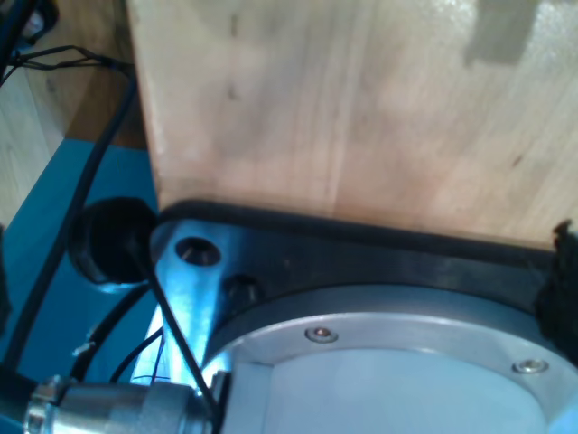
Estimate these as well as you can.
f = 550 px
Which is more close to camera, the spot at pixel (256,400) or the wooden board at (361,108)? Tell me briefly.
The wooden board at (361,108) sits closer.

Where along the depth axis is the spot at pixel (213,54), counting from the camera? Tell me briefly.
Looks like 104 mm.

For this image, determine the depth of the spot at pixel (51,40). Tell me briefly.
It's about 1034 mm away.

